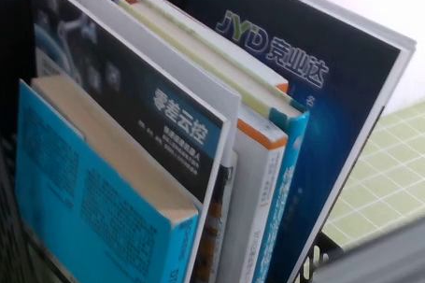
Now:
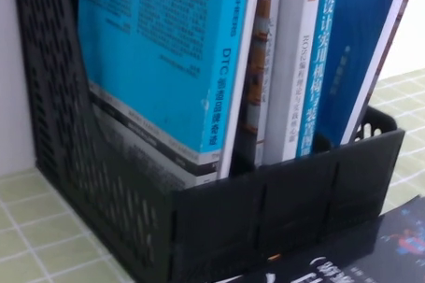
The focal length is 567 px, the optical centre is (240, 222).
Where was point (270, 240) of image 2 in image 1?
out of view
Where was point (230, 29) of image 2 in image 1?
[177, 256]
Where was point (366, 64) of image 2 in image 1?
[315, 216]
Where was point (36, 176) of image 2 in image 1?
out of view
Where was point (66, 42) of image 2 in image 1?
[2, 195]
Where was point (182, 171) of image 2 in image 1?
out of view
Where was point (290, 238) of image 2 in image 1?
out of view
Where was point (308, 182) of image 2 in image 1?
out of view
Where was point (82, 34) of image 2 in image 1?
[20, 182]
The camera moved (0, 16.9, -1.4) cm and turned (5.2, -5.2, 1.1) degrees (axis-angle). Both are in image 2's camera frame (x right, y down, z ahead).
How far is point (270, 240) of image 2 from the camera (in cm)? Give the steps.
Match in image 1: out of view, so can't triangulate
Depth by eye ≈ 48.5 cm
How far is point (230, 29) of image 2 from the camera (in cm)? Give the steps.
Match in image 1: (177, 256)
Lens distortion: small
Without the rotation = (177, 256) rotated by (-5.2, 5.2, -1.1) degrees = (230, 308)
Disparity in y = 308 − 29 = 279 px
Pixels from centre = 308 − 222 = 86 px
Depth = (focal length × move down − pixels from centre × move ahead) / disparity = (567 × 16.9 − 86 × (-1.4)) / 279 = (9582.3 − (-120.4)) / 279 = 9702.7 / 279 = 34.8 cm
